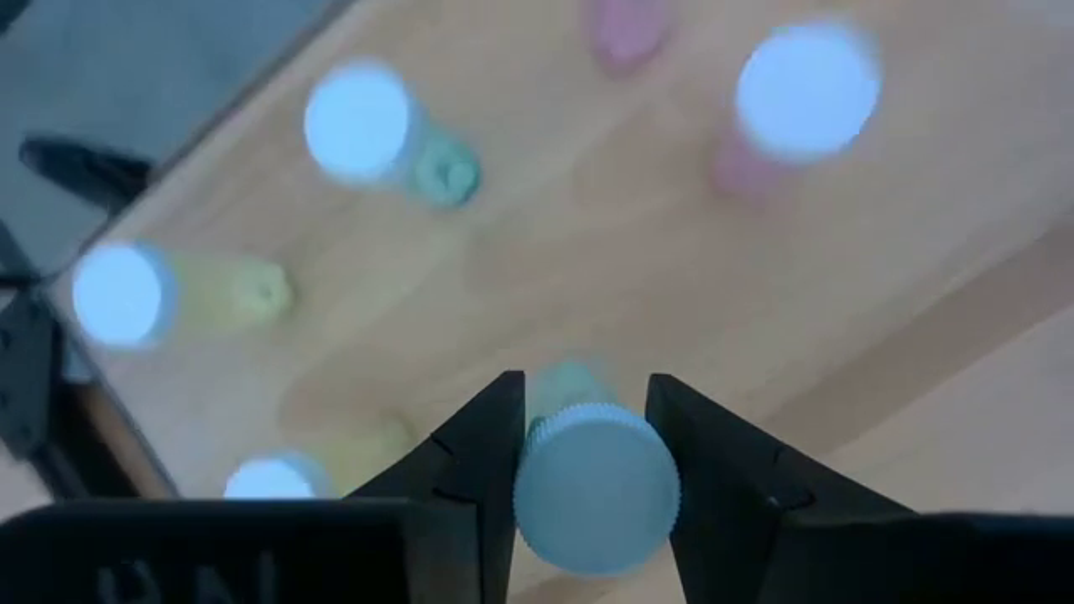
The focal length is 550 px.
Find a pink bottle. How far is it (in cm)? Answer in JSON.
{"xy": [789, 111], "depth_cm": 10.9}
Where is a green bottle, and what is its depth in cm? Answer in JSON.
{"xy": [390, 141], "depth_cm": 12.4}
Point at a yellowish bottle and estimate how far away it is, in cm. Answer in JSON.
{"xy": [172, 294], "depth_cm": 14.1}
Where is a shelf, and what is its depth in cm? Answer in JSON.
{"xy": [554, 235], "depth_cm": 18.0}
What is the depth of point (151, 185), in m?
0.216
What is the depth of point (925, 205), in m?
0.161
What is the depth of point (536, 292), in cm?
18.2
